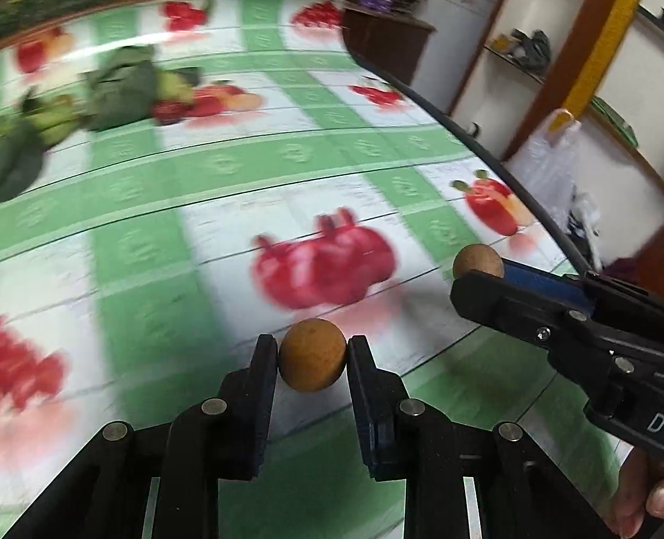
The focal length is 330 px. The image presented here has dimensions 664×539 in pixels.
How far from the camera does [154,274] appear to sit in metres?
0.154

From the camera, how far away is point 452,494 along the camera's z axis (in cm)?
5.1

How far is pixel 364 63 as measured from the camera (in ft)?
1.365

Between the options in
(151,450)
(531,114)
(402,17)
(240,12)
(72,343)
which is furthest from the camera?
(402,17)

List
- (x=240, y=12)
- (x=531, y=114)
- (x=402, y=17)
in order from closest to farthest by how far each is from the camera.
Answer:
1. (x=240, y=12)
2. (x=531, y=114)
3. (x=402, y=17)

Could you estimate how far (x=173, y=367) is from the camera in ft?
0.428

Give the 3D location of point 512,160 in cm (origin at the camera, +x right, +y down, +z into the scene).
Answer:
(57.7, -34.1, 89.1)

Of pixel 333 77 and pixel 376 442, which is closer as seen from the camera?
pixel 376 442

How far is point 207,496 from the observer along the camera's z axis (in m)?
0.049

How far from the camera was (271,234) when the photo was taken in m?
0.190

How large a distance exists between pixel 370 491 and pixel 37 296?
193 millimetres

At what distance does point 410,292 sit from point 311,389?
0.323 feet

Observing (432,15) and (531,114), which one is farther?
(432,15)

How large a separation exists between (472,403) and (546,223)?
0.720 ft

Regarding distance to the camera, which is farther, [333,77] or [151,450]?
[333,77]

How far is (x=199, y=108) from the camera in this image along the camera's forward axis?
25.7cm

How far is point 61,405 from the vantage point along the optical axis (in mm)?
101

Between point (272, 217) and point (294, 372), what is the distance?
0.368 feet

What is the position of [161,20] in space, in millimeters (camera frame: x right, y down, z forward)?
(-209, -318, 286)

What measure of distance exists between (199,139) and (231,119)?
0.043 metres

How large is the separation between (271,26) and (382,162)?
0.297m

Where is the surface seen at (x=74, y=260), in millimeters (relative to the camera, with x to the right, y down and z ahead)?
(-143, -5, 142)

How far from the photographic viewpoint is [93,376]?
0.115m
